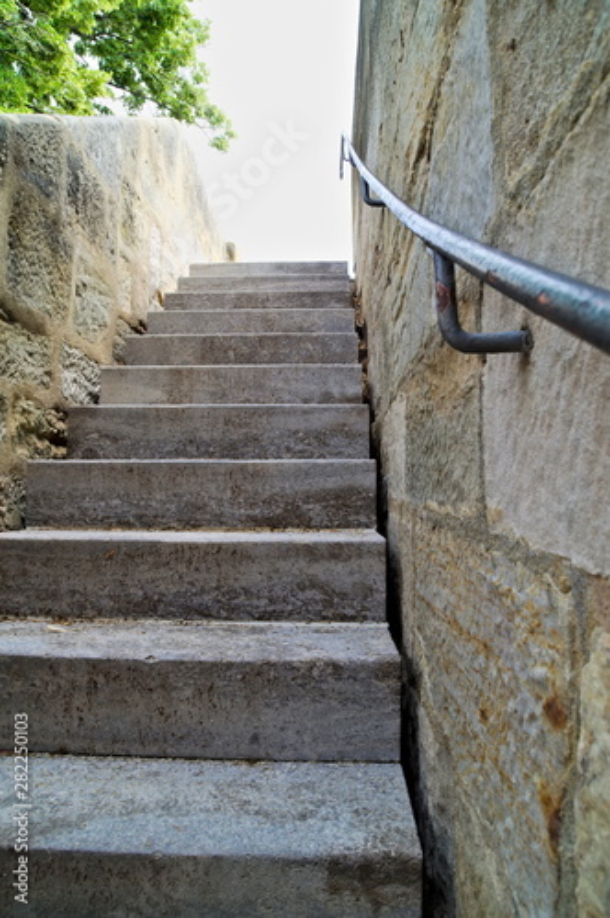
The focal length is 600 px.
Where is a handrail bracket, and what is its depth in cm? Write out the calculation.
Location: (454, 325)
Opposite edges: (432, 252), (504, 353)
Size in pixels = sqrt((504 - 432)^2 + (353 - 252)^2) = 124 px
Actual size: about 13.4 cm
Depth = focal length * actual size / size in pixels = 600 * 13.4 / 124 = 64.8 cm
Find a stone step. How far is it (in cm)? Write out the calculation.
Location: (203, 492)
Opposite edges: (26, 492), (372, 492)
Size in pixels = 372 - 26 = 346 px
Actual size: about 81.1 cm
Depth = focal length * actual size / size in pixels = 600 * 81.1 / 346 = 140.6 cm
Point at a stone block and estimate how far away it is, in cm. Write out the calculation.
Location: (39, 256)
Opposite edges: (24, 186), (54, 320)
Size in pixels = sqrt((54 - 24)^2 + (320 - 186)^2) = 137 px
Actual size: about 34.9 cm
Depth = focal length * actual size / size in pixels = 600 * 34.9 / 137 = 152.8 cm
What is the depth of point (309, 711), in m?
0.993
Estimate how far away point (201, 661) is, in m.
0.998
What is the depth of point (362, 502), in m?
1.380
